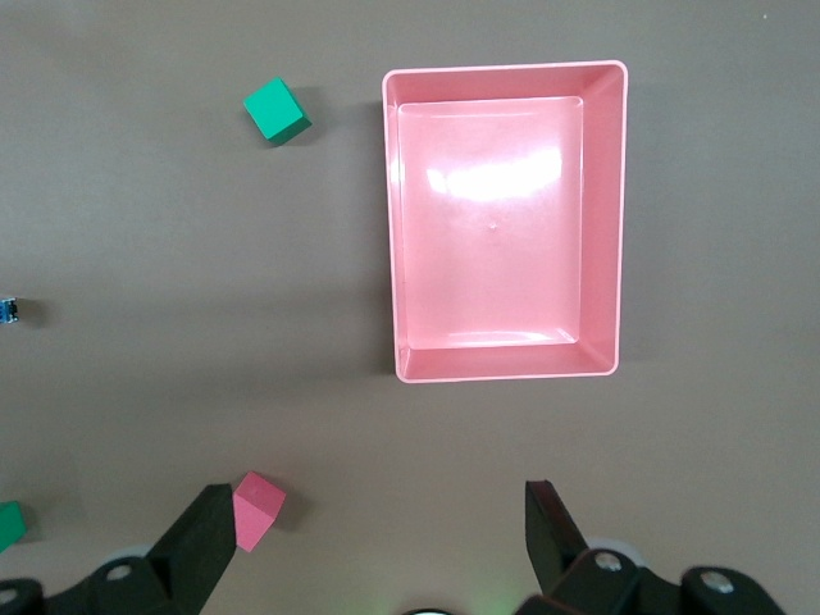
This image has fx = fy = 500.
For the pink cube @ (258,500) versus the green cube @ (272,105) in the camera frame, the vertical direction is down.
Considering only the image's vertical axis, the way the pink tray @ (505,154) lies from the pink cube @ (258,500) is up.
direction to move the pink tray @ (505,154) to reach the pink cube @ (258,500), left or right: left
If the pink tray @ (505,154) were picked up and set down at the green cube @ (272,105), it would have traveled across the image to the left.
